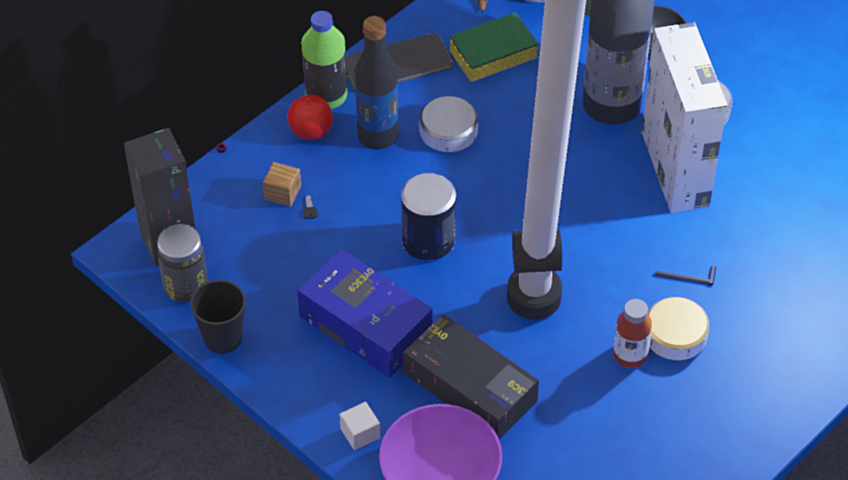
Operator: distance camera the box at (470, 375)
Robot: 2.68 meters from the camera.
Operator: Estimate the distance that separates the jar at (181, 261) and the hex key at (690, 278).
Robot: About 0.70 meters, straight-line.
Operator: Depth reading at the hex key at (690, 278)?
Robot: That's 2.84 meters.
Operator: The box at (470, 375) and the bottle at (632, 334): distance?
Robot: About 0.22 meters.
